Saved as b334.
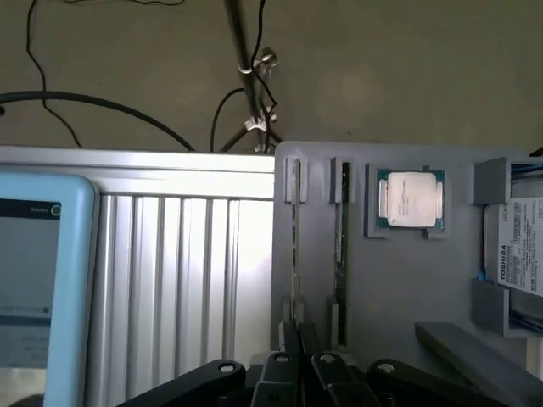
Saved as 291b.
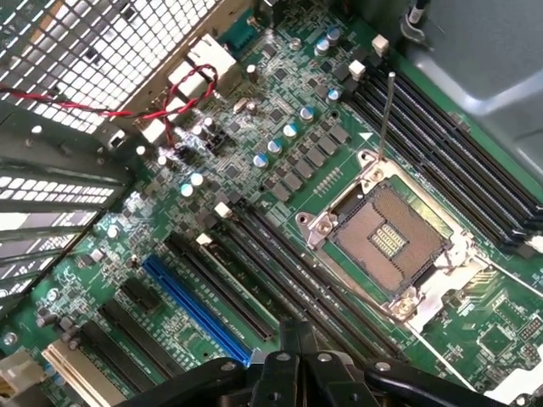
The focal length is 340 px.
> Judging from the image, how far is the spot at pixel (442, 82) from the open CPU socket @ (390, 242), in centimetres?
About 11 cm.
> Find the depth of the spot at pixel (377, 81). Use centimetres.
About 21 cm.
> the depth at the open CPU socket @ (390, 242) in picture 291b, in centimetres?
About 21 cm.
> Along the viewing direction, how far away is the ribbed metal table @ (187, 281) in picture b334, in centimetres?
About 28 cm.
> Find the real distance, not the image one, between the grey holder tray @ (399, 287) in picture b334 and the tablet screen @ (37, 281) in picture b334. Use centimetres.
About 28 cm.
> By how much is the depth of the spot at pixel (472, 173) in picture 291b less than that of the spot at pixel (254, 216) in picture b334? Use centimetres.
7 cm.
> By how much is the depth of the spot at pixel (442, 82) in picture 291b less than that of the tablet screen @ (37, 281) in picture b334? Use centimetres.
4 cm.
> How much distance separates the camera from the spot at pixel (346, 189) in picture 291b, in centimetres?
About 20 cm.
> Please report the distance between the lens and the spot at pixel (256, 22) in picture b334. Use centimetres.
About 113 cm.
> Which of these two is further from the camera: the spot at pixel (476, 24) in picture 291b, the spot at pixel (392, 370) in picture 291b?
The spot at pixel (476, 24) in picture 291b.
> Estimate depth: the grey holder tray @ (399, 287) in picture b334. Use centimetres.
About 27 cm.
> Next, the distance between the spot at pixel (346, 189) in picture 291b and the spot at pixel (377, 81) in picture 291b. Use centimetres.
About 7 cm.
